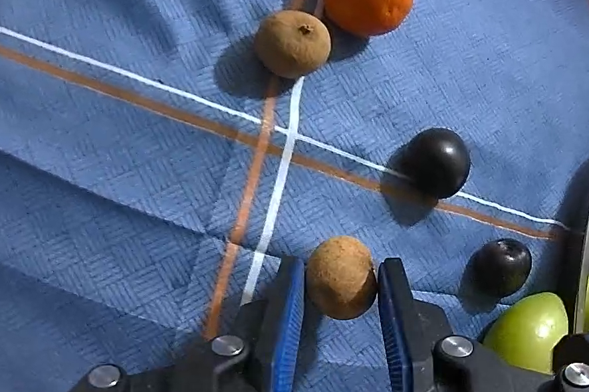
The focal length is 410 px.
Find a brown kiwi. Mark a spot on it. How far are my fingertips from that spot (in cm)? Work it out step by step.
Where the fingertips would meet: pixel (334, 266), depth ~ 13.1 cm
Brown kiwi: pixel (340, 275), depth ~ 11.8 cm
Ahead = object depth - fingertip depth = 11.8 - 13.1 = -1.3 cm
Right of the fingertips ~ 0.2 cm
Down from the fingertips ~ 0.0 cm
Straight-line distance = sqrt(ahead**2 + right**2 + down**2) = sqrt((-1.3)**2 + 0.2**2 + 0.0**2) = 1.3 cm
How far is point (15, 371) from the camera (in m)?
0.093
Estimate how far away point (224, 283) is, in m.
0.130
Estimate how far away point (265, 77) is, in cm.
14.8
